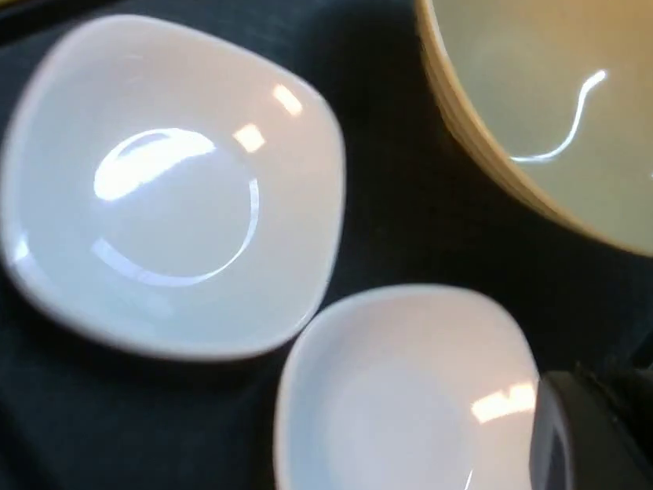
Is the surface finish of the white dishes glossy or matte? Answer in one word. Glossy
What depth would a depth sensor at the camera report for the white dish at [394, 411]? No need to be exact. I'd say 305 mm.
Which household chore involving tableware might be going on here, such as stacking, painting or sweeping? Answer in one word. Stacking
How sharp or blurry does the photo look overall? Slightly blurry
